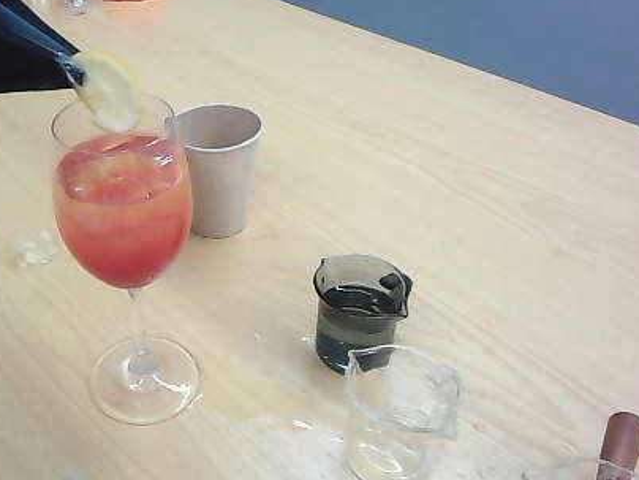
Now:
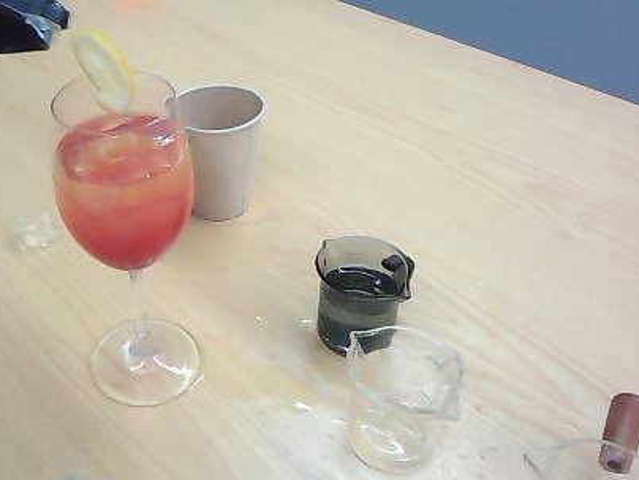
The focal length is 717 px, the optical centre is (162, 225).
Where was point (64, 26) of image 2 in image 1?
moved
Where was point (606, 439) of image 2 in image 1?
[604, 458]
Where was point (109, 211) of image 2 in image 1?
[109, 230]
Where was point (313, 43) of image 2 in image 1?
[312, 62]
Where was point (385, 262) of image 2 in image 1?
[382, 280]
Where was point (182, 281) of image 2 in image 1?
[181, 298]
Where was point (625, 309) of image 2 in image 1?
[622, 328]
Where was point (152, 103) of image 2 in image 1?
[152, 124]
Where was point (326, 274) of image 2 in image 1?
[324, 292]
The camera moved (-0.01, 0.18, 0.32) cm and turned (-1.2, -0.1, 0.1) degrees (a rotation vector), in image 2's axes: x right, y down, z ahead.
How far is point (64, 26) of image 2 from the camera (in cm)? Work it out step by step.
Match in image 1: it moved, so can't triangulate
Estimated depth ~ 41.5 cm
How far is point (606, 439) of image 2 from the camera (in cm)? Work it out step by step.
Match in image 1: (604, 458)
Lens distortion: small
Without the rotation = (604, 458) rotated by (1.2, 0.1, -0.1) degrees = (603, 441)
Parallax in x = 603 - 606 = -3 px, too small to triangulate
Estimated depth ~ 38.0 cm
